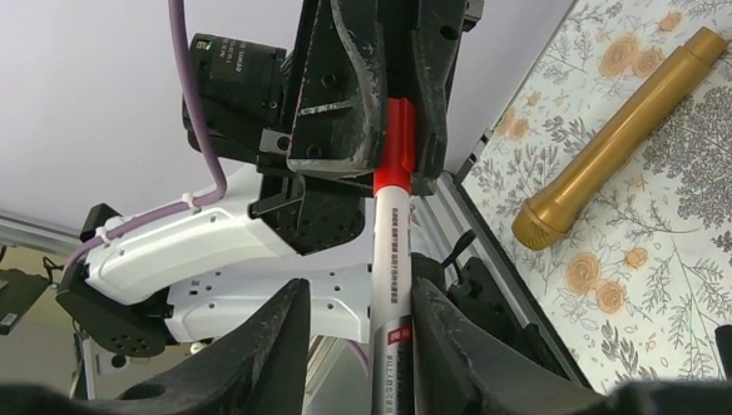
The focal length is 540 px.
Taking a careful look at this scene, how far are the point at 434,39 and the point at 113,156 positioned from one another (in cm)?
62.1

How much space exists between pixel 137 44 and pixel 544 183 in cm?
49.6

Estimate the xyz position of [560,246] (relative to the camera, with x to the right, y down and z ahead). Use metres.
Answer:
(0.190, 0.038, 0.528)

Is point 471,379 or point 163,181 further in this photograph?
point 163,181

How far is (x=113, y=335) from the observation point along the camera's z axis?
47.1 cm

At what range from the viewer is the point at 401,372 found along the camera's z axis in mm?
121

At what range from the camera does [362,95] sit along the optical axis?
17.0 cm

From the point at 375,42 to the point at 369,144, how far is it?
5.5cm

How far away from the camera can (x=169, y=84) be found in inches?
26.44

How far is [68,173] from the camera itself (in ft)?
2.34

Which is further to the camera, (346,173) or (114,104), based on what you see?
(114,104)

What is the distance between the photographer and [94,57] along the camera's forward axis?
643mm

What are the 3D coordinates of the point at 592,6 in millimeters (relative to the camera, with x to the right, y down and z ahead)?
(249, -221, 602)

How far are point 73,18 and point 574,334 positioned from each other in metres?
0.63

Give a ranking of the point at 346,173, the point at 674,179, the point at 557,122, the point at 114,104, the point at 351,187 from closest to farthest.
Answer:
the point at 346,173 → the point at 351,187 → the point at 674,179 → the point at 557,122 → the point at 114,104

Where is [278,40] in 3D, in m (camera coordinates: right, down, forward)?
(-0.108, -0.206, 0.673)

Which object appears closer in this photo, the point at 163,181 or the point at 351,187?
the point at 351,187

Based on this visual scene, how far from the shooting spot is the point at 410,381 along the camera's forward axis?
122mm

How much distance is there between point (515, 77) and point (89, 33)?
0.52 m

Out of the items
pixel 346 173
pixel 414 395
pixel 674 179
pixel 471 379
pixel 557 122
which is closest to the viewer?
pixel 471 379

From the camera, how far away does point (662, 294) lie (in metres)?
0.41

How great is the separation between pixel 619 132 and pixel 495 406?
0.46 metres

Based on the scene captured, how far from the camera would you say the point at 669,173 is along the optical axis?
445 mm
